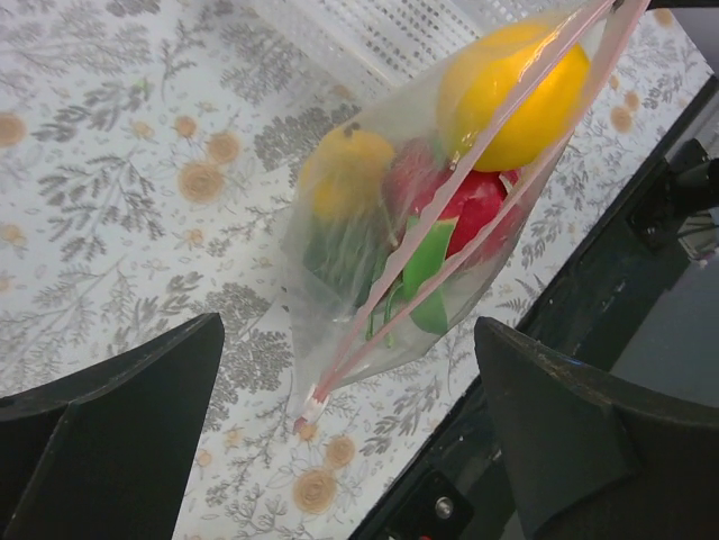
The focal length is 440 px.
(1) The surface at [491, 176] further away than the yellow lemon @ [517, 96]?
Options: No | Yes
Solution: Yes
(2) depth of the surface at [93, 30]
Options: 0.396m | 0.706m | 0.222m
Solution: 0.396m
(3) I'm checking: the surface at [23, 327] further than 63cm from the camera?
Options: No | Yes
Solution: No
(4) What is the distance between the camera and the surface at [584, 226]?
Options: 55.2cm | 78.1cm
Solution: 55.2cm
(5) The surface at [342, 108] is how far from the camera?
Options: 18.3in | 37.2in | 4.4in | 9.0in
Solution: 18.3in
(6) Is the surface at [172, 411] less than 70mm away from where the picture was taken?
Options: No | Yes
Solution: No
